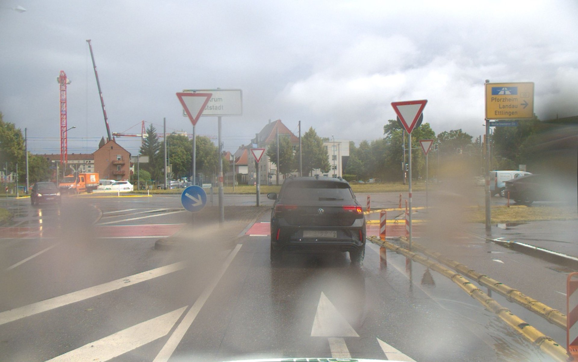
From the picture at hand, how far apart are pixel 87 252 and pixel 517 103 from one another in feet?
42.7

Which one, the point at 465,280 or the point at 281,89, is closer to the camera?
the point at 465,280

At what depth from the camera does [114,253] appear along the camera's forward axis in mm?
10589

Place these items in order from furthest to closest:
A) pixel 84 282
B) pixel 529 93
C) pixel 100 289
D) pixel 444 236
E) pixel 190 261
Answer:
pixel 529 93 > pixel 444 236 > pixel 190 261 > pixel 84 282 > pixel 100 289

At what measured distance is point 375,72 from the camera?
1116cm

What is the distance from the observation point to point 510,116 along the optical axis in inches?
601

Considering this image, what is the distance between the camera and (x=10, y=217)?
24.4 metres

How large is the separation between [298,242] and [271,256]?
0.53 metres

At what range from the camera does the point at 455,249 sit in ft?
38.2

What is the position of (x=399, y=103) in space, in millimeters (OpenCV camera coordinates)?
(2436, -1628, 11237)

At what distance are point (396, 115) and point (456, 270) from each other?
182 inches

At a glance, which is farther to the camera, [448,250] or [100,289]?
[448,250]

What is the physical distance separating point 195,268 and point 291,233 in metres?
1.73

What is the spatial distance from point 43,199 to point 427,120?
104 ft

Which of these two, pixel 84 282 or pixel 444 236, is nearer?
pixel 84 282

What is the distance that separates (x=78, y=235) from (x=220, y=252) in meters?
6.84

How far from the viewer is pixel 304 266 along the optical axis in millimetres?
8343

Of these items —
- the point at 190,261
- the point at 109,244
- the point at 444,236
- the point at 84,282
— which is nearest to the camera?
the point at 84,282

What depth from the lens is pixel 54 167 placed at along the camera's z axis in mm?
66221

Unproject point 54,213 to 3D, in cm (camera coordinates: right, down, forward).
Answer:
(-1740, 248, 3541)

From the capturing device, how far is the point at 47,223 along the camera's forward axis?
3500cm

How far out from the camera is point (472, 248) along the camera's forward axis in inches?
426

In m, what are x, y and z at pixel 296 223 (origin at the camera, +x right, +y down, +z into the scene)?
(0.05, 0.76, 8.46)
